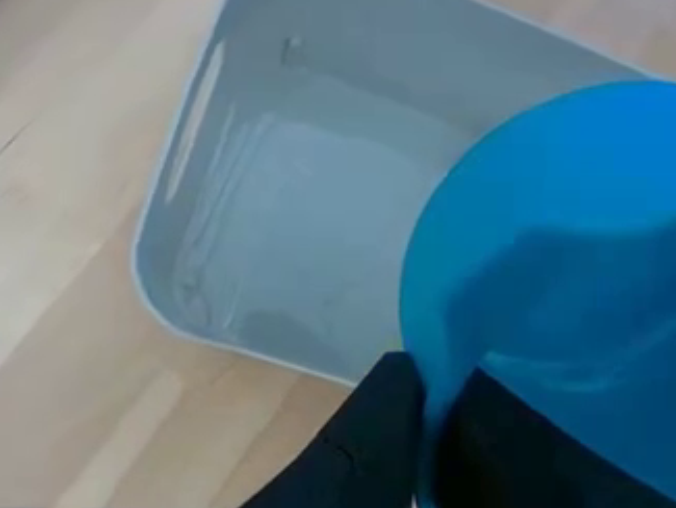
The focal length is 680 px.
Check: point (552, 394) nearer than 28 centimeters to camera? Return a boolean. true
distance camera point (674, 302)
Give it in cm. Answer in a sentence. From where the picture was taken, point (674, 302) is about 13.7 centimeters away.
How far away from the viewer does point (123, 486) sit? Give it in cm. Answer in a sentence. The camera is separated from point (123, 486) by 25.3 centimeters.
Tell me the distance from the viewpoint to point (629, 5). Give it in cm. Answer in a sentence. Looking through the camera, point (629, 5) is about 34.8 centimeters away.
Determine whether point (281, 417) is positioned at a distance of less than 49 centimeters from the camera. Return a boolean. true
